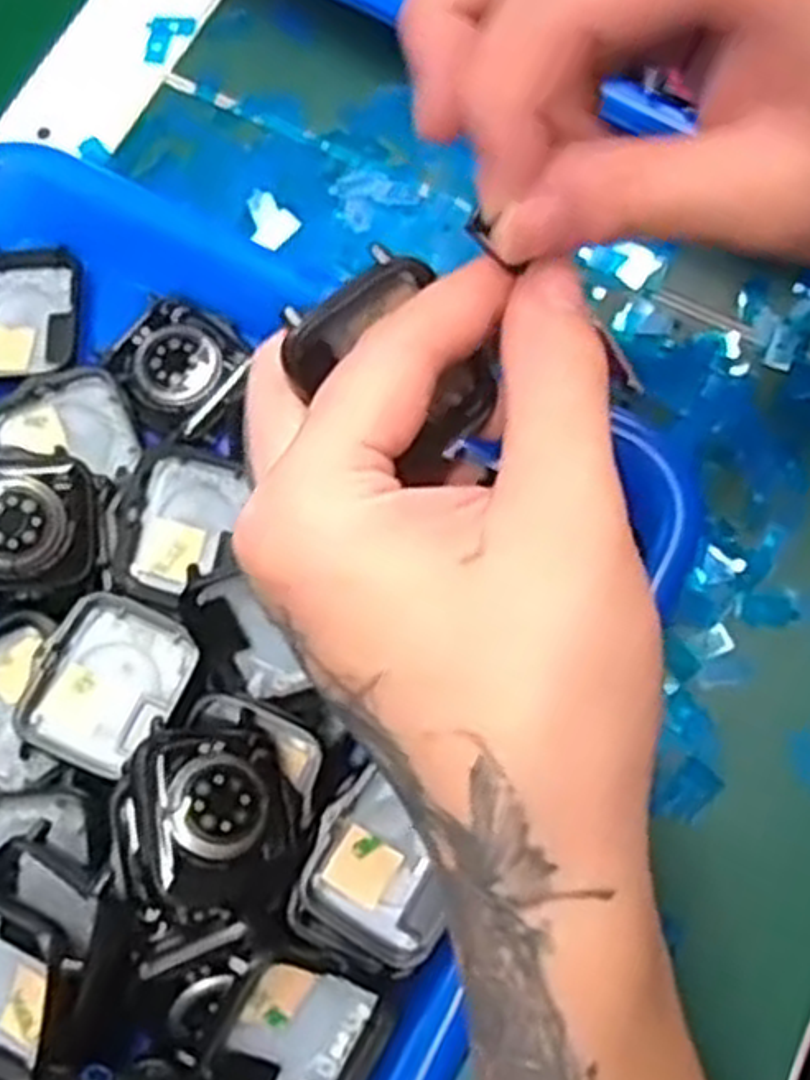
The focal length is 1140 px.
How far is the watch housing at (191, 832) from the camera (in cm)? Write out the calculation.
Edge pixels: (202, 725), (202, 914)
Physical size ≈ 4.5 cm
Size in the image = 914 − 725 = 189 px
Depth = focal length × physical size / size in the image = 1140 × 4.5 / 189 = 27.1 cm
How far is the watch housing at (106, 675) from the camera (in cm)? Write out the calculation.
Edge pixels: (144, 605), (66, 763)
Physical size ≈ 4.6 cm
Size in the image = √((144 − 66)² + (763 − 605)²) = 176 px
Depth = focal length × physical size / size in the image = 1140 × 4.6 / 176 = 29.8 cm
